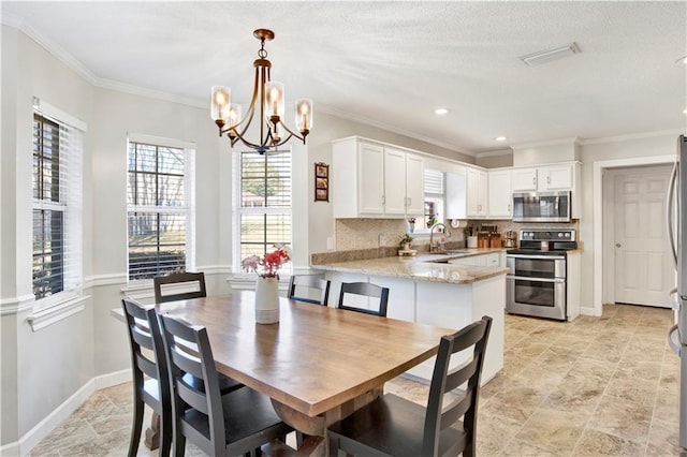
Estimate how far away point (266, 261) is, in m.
2.129
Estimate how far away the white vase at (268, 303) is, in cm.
213.7
